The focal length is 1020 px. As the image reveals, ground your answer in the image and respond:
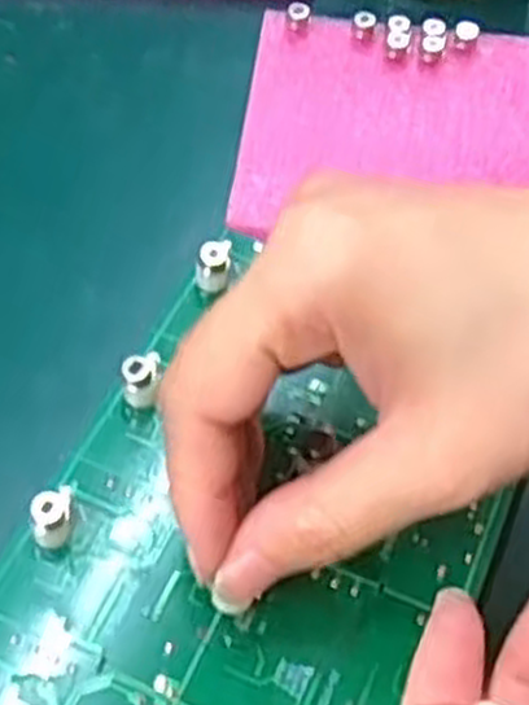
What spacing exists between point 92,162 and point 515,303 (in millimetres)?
191

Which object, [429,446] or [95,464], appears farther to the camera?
[95,464]

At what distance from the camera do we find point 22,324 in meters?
0.30

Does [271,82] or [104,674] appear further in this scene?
[271,82]

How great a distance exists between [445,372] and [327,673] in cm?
8.1

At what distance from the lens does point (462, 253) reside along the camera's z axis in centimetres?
20.1

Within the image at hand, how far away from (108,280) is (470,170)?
124 millimetres

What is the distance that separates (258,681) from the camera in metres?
0.23

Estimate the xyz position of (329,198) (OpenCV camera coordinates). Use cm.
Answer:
(1.3, -3.1, 20.8)

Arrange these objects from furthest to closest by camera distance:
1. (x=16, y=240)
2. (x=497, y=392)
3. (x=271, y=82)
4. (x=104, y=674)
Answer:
(x=271, y=82), (x=16, y=240), (x=104, y=674), (x=497, y=392)

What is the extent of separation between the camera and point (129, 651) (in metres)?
0.23

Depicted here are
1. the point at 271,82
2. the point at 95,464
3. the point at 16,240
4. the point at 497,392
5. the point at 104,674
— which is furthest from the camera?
the point at 271,82

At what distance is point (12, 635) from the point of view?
235mm

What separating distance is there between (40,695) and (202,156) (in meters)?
0.19

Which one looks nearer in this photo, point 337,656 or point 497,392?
point 497,392

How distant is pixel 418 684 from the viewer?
208 millimetres

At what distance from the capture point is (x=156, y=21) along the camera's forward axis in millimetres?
396

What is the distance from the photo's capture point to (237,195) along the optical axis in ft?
1.06

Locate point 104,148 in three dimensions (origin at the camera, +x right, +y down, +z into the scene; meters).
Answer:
(-0.055, -0.070, 0.351)

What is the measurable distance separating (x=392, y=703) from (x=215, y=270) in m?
0.13

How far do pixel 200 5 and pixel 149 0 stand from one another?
20 mm

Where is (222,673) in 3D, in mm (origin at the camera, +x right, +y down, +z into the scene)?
(-10, 74, 233)

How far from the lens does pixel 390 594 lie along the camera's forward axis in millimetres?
247
